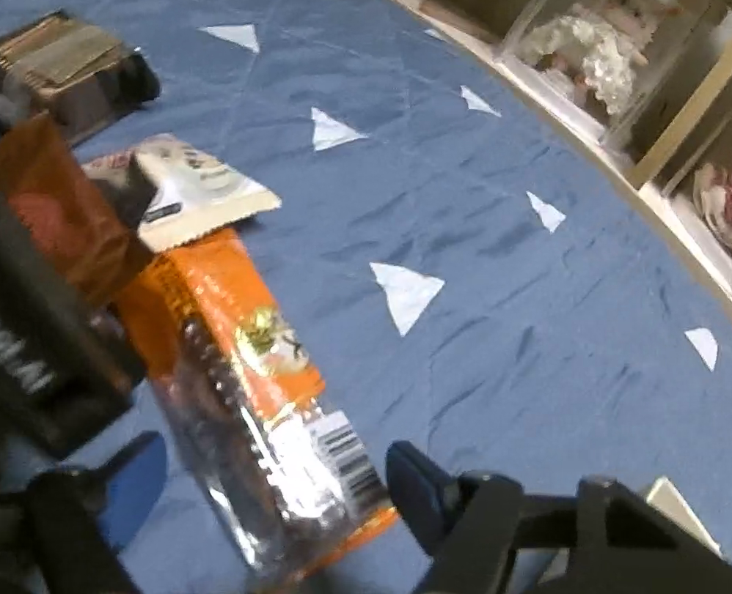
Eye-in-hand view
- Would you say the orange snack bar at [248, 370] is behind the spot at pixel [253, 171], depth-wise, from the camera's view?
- No.
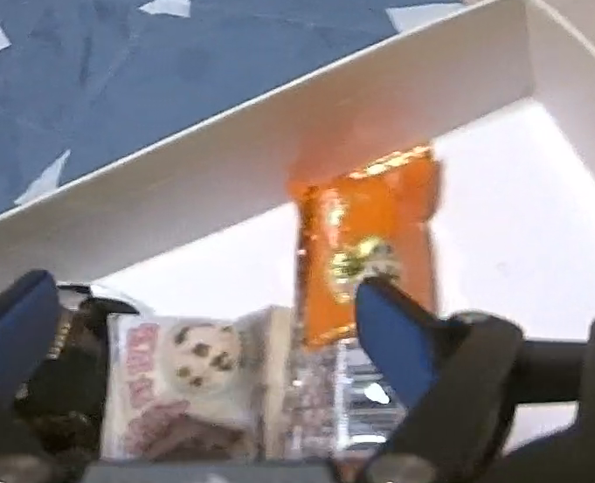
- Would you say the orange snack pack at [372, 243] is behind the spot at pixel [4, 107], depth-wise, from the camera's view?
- No.
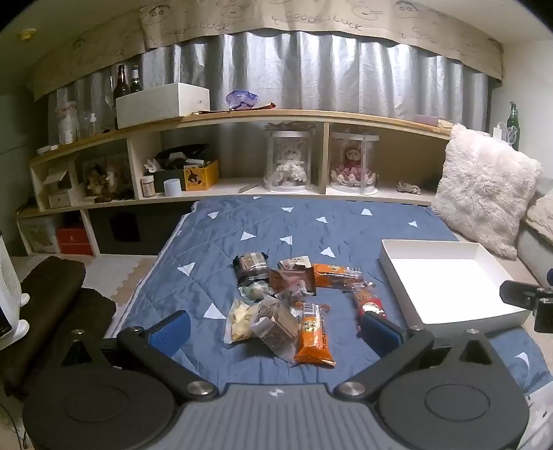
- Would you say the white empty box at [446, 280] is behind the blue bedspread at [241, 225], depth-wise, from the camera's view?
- No.
